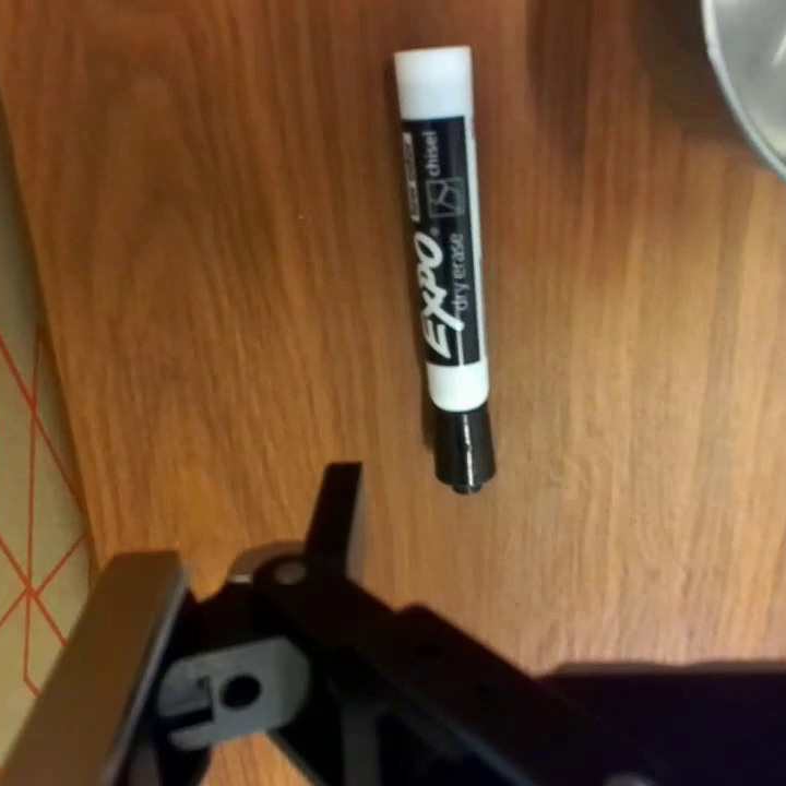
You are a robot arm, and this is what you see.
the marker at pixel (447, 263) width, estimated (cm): 1.7
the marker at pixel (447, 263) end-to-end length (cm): 11.7
